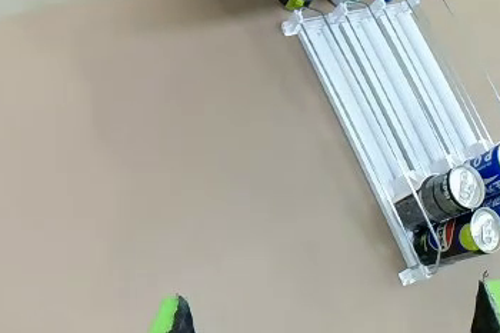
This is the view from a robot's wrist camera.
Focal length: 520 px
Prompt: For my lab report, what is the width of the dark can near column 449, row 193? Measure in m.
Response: 0.053 metres

